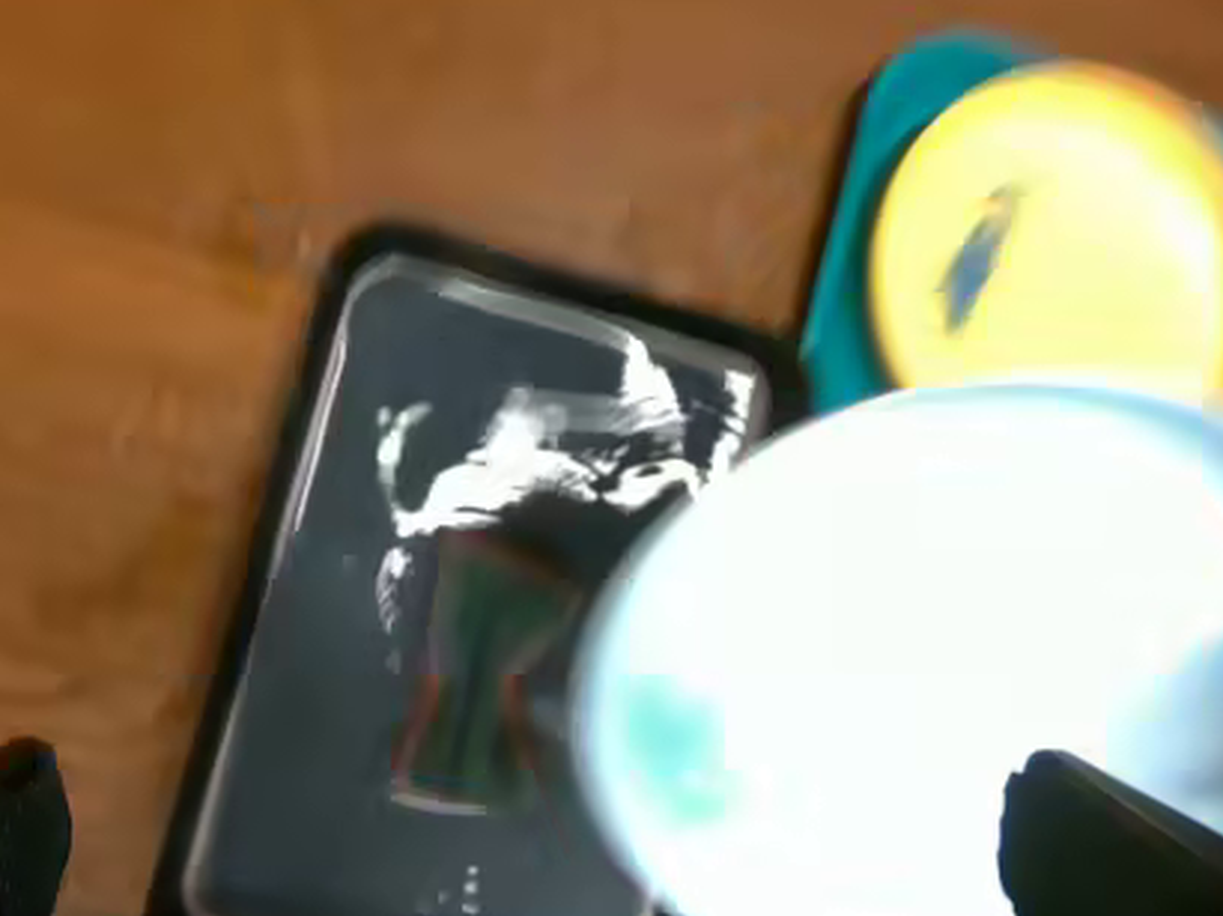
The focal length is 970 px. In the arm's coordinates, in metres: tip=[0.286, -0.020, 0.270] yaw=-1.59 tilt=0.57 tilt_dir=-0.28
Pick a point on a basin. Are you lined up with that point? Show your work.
Basin: pixel (296, 598)
Spot straight below the gripper: (412, 604)
Offset right in the image ≈ -0.043 m
Offset up in the image ≈ 0.003 m
Image right, in the arm's axes = (cos(yaw), sin(yaw)) = (cos(-1.59), sin(-1.59)) = (-0.019, -1.000)
Image up, in the arm's axes = (-sin(yaw), cos(yaw)) = (1.000, -0.019)
Move = offset right * image right + offset up * image up = -0.043 * (-0.019, -1.000) + 0.003 * (1.000, -0.019) = (0.004, 0.043) m
Target = tip + move = (0.286, -0.020) + (0.004, 0.043) = (0.290, 0.023) m
Length of the move = sqrt(0.004^2 + 0.043^2) = 0.043 m
Lined up (within 0.02 m)? 0.043 >= 0.02, so no
